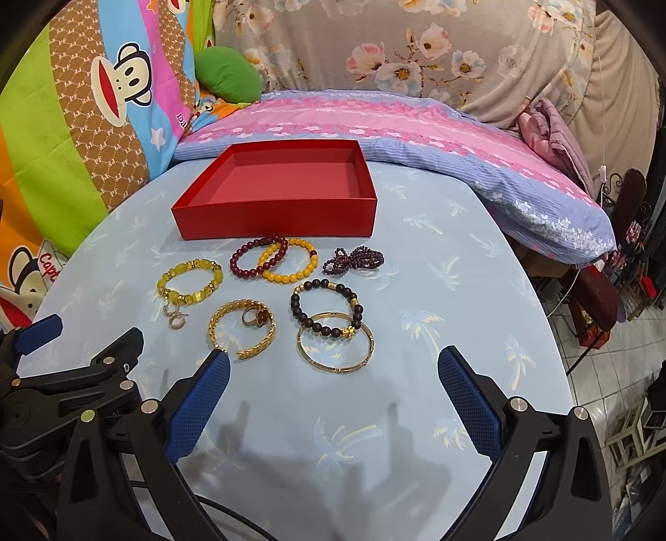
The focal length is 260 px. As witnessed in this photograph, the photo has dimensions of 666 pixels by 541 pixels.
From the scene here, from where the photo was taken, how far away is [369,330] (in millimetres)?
209

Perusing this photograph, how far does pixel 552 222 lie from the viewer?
0.42 metres

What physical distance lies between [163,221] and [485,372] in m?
0.45

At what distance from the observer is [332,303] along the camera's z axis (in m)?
0.23

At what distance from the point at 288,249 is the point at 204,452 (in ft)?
0.71

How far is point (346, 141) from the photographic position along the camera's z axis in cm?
42.1

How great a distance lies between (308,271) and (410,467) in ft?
0.64

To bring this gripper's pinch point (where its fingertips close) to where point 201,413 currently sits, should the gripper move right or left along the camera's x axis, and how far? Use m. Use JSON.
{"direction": "left", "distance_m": 0.052}

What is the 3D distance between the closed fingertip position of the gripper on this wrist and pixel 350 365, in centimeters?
6.8

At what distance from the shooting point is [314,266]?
10.09 inches

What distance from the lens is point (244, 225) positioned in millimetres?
277

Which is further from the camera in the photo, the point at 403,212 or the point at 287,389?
the point at 403,212

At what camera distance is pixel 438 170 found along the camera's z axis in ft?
1.46

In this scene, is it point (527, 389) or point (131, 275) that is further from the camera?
point (131, 275)

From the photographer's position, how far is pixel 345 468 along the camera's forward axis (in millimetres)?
135

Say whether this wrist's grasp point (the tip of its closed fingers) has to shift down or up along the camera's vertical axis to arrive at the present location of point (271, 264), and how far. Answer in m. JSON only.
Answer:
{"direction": "up", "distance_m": 0.052}

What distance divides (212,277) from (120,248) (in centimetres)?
19.7

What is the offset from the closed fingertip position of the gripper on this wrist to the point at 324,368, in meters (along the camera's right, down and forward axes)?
(-0.009, 0.029, 0.055)

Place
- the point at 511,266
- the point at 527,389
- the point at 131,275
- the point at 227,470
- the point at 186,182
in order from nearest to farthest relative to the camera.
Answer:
the point at 227,470 → the point at 527,389 → the point at 131,275 → the point at 511,266 → the point at 186,182

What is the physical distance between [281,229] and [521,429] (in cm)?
27.7

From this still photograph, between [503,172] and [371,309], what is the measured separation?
480mm

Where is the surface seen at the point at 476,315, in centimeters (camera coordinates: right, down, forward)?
(13.7, 3.5, 22.1)

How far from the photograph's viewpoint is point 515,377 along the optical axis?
0.17 meters

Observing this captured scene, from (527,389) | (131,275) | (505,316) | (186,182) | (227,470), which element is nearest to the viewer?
(227,470)

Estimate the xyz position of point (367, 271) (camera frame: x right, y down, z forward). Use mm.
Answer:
(34, -8, 259)

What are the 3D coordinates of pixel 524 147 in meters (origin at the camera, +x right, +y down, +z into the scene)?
(0.827, -0.578, 0.782)
